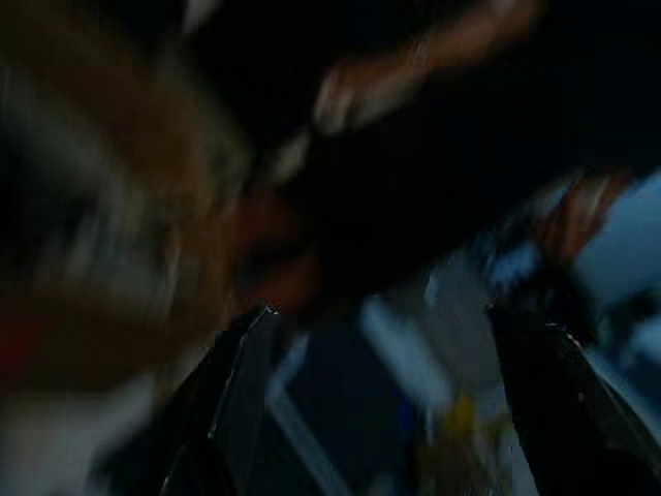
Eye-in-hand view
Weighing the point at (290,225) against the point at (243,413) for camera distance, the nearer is the point at (243,413).
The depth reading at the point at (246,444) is 8.1 centimeters.
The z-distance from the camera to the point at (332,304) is 91.5 centimeters.
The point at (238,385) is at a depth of 8.0 centimeters.
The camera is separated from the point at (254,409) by 8.9 centimeters.
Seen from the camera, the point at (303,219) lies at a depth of 94.3 centimeters.
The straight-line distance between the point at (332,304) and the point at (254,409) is 83.1 centimeters.
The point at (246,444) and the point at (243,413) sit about 0.6 centimeters from each other.
